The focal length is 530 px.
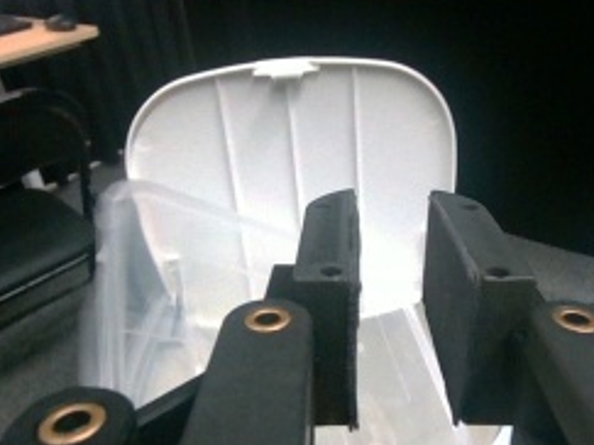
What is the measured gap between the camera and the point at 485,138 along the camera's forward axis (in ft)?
4.604

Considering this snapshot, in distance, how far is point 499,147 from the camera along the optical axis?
1394 mm

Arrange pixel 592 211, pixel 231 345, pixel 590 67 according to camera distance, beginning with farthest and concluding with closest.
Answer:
1. pixel 592 211
2. pixel 590 67
3. pixel 231 345

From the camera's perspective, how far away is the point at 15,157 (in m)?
0.976

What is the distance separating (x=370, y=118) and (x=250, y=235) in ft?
0.296

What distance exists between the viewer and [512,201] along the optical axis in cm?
146.5

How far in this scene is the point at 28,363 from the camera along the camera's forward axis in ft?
4.817

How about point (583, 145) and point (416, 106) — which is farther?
point (583, 145)

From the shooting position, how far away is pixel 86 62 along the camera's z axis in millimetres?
2198

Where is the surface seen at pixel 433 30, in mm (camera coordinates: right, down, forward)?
(346, -484, 1309)

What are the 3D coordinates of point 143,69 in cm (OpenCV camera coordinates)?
(-67.9, -68.1, 242.3)

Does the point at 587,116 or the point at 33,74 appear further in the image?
the point at 33,74

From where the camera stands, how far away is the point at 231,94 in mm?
258

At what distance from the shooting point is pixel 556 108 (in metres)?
1.248

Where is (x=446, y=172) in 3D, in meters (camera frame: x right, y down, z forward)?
(0.080, -0.027, 0.278)

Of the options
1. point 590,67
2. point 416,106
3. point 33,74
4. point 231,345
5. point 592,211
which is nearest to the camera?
point 231,345

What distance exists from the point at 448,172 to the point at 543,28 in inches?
42.88

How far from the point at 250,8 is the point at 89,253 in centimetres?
73.8

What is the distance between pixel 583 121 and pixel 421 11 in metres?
0.480

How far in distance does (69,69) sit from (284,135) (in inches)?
84.75

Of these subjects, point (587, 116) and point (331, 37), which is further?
point (331, 37)

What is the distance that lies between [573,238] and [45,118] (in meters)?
1.308

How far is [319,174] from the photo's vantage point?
279 mm
